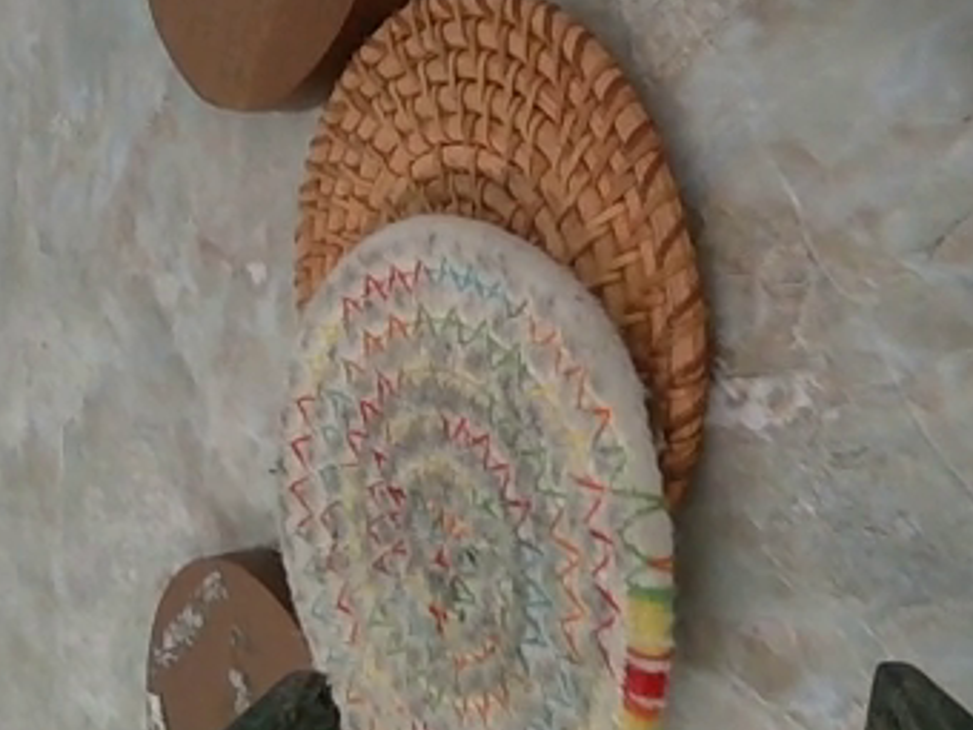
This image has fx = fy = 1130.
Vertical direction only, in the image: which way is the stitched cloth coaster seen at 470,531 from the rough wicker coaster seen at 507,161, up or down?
Down.
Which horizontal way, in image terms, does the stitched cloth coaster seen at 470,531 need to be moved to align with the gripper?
Right.
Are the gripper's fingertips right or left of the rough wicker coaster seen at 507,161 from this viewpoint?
Right.
